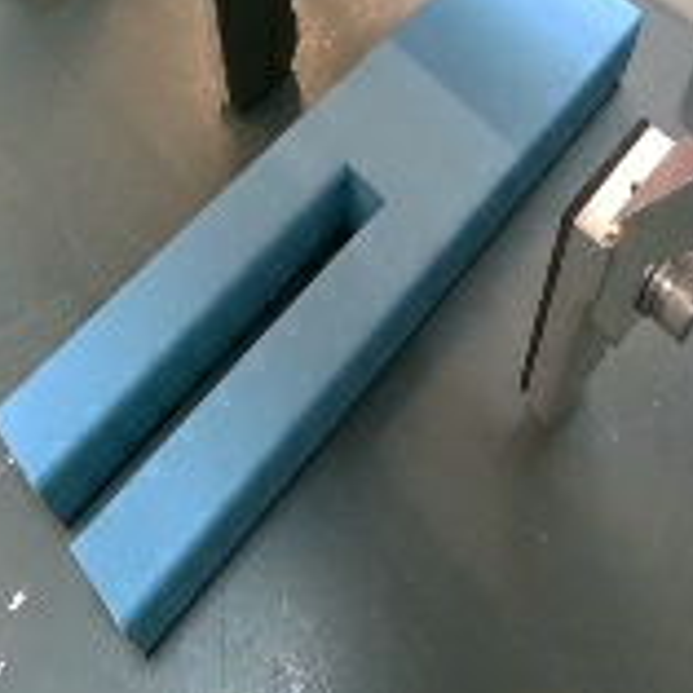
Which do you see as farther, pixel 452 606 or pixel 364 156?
pixel 364 156

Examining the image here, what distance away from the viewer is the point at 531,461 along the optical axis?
5.25 inches

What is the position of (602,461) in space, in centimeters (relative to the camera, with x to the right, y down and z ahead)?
(5.0, 1.7, 13.3)

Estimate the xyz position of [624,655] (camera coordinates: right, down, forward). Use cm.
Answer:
(4.9, 4.1, 11.9)

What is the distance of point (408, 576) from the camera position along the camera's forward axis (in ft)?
0.41

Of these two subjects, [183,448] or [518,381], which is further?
[518,381]

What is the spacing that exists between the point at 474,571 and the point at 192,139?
0.10 metres

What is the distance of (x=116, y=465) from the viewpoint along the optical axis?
12.9cm

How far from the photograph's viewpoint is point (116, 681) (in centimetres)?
11.8

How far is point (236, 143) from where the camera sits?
16.4cm

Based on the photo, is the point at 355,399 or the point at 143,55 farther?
the point at 143,55

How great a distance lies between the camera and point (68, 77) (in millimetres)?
173

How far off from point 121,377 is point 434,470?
0.195ft

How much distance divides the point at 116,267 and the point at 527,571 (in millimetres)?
97

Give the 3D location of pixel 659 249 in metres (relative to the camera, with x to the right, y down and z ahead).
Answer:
(0.046, -0.011, 0.099)

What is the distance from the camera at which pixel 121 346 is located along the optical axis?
12.5 cm

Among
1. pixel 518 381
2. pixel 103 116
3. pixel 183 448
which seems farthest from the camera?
pixel 103 116

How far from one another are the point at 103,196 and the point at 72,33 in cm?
4.4

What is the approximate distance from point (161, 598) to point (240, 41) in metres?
0.10

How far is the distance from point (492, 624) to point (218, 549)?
49mm

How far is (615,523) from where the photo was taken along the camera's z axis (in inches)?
5.06

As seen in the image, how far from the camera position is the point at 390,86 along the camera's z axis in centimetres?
15.1

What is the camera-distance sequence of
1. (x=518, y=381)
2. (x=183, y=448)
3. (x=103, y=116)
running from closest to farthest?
(x=183, y=448) → (x=518, y=381) → (x=103, y=116)
